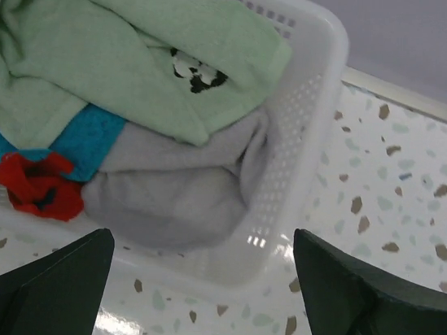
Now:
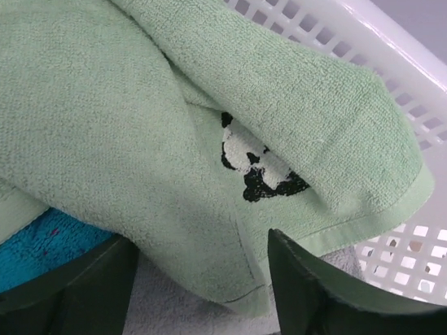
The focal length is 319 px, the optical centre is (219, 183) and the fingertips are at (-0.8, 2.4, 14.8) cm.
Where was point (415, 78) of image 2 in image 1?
out of view
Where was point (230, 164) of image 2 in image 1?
[180, 75]
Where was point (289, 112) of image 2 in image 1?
[196, 33]
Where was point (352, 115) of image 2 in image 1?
[228, 25]
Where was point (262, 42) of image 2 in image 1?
[173, 1]
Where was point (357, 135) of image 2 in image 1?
[235, 35]
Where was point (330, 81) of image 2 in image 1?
[213, 11]
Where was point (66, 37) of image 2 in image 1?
[81, 26]
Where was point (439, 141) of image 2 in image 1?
[291, 28]
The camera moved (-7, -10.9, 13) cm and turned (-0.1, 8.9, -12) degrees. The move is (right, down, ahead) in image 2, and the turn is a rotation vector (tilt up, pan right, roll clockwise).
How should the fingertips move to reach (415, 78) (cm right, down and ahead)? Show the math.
Match in image 1: out of view, so can't triangulate
Depth ≈ 14.6 cm
Right of the camera ≈ 9.1 cm
Down from the camera ≈ -4.9 cm
From the fingertips = (right, down, depth) − fingertips = (9.1, -4.9, 14.6) − (-0.8, 2.4, 14.8) = (9.9, -7.3, -0.2) cm
If I closed now, would that point be between the fingertips? no
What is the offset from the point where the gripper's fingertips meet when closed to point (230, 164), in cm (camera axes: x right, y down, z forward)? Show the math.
Match in image 1: (180, 75)
Lens distortion: small
With the camera's turn undone = (180, 75) rotated by (0.1, -8.9, 12) degrees = (153, 60)
Parallax in y = 60 − 164 = -104 px
Pixels from centre = 60 − 183 = -123 px
Depth = (focal length × move down − pixels from centre × move ahead) / parallax = (319 × (-10.9) − (-123) × 13) / (-104) = (-3477.1 − (-1599)) / (-104) = -1878.1 / (-104) = 18.1 cm
Right of the camera = (x − centre x) × depth / focal length = (230 − 219) × 18.1 / 319 = 0.6 cm
Down from the camera = (y − centre y) × depth / focal length = (164 − 183) × 18.1 / 319 = -1.1 cm
From the fingertips = (right, down, depth) − fingertips = (0.6, -1.1, 18.1) − (-0.8, 2.4, 14.8) = (1.4, -3.5, 3.3) cm
If I closed now, would that point be between the fingertips? no
